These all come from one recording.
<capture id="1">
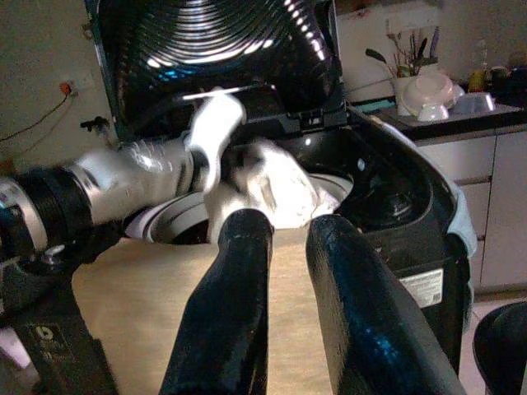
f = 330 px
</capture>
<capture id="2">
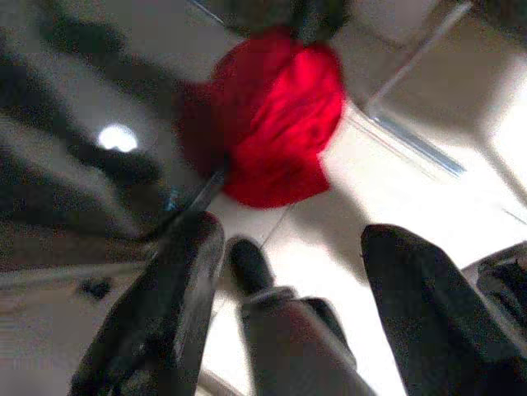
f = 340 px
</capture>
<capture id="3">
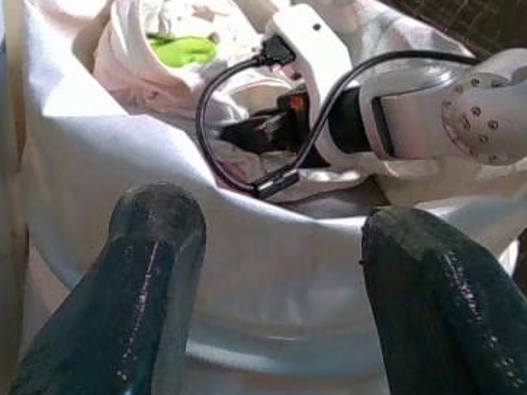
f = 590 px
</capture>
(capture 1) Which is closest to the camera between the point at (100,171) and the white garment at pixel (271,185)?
point at (100,171)
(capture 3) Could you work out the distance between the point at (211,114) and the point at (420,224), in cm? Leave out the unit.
37.5
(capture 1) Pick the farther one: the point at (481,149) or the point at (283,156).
point at (481,149)
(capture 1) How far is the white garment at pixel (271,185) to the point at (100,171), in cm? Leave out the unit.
22.8
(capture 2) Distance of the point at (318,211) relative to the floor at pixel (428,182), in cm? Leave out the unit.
23.5
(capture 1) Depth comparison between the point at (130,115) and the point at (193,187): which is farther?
point at (130,115)
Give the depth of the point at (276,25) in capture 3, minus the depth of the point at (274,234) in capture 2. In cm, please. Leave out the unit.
-25.7
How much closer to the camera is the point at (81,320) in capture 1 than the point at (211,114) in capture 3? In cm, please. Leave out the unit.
7.2
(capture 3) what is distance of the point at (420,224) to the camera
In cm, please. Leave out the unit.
9.1
